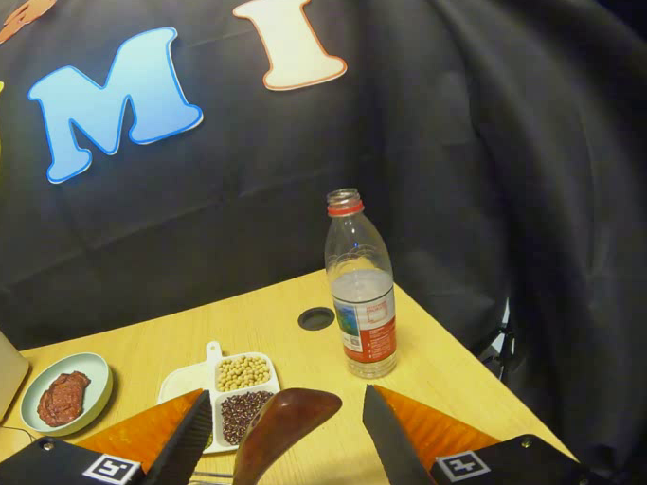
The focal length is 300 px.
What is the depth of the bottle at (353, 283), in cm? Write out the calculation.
Actual size ~ 5.3 cm
Edges: (331, 287), (392, 278)
Size in the image = sqrt((392 - 331)**2 + (287 - 278)**2) = 62 px
Depth = focal length * actual size / size in the image = 300 * 5.3 / 62 = 25.6 cm
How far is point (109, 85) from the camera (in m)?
0.409
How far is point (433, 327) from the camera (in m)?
0.329
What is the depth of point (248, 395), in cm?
30.0
